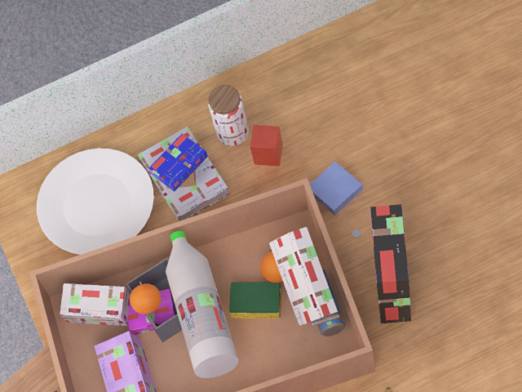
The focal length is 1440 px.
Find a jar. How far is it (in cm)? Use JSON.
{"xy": [228, 115], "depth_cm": 304.1}
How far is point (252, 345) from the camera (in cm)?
294.2
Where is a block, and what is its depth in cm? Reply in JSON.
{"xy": [266, 145], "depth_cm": 305.6}
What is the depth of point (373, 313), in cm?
294.7
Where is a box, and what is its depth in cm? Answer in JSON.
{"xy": [178, 162], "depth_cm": 306.0}
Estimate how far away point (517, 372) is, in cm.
285.6
